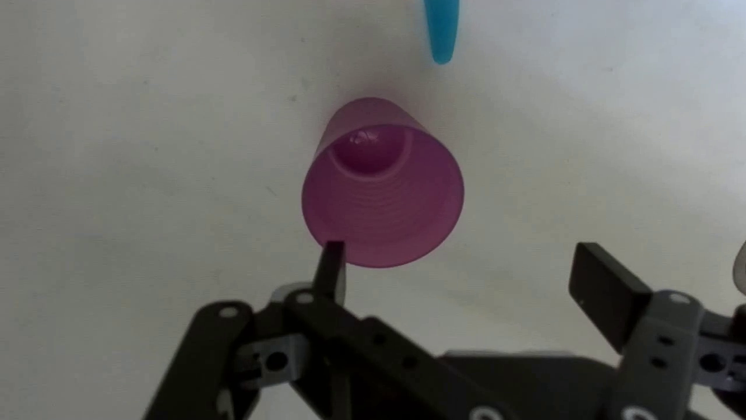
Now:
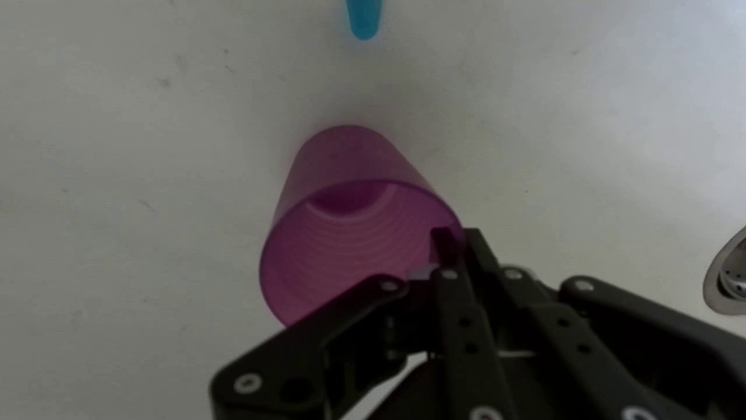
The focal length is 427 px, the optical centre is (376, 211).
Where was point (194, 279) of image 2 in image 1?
[297, 250]
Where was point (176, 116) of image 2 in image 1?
[297, 123]
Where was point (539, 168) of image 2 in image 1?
[578, 164]
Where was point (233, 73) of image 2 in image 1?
[341, 90]
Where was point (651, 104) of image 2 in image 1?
[677, 110]
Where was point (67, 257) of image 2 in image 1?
[207, 229]
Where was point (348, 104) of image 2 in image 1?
[425, 113]
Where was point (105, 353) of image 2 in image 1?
hidden
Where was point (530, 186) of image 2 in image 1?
[571, 179]
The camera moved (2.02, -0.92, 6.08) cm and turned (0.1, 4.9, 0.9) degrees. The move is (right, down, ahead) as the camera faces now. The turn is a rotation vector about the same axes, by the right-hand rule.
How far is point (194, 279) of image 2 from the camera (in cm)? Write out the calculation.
In image 1: (297, 250)
Lens distortion: small
Corrected for the turn = (297, 250) rotated by (-0.1, -4.9, -0.9) degrees = (259, 253)
Disparity in x = 259 - 194 = 65 px
Pixels from centre = 259 - 376 = -117 px
Depth = (focal length * move right - pixels from centre * move ahead) / disparity = (427 * 2.02 - (-117) * 6.08) / 65 = (862.54 - (-711.36)) / 65 = 1573.9 / 65 = 24.2 cm
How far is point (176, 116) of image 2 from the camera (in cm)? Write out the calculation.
In image 1: (297, 123)
Lens distortion: small
Corrected for the turn = (297, 123) rotated by (-0.1, -4.9, -0.9) degrees = (257, 124)
Disparity in x = 257 - 176 = 81 px
Pixels from centre = 257 - 376 = -119 px
Depth = (focal length * move right - pixels from centre * move ahead) / disparity = (427 * 2.02 - (-119) * 6.08) / 81 = (862.54 - (-723.52)) / 81 = 1586.06 / 81 = 19.6 cm
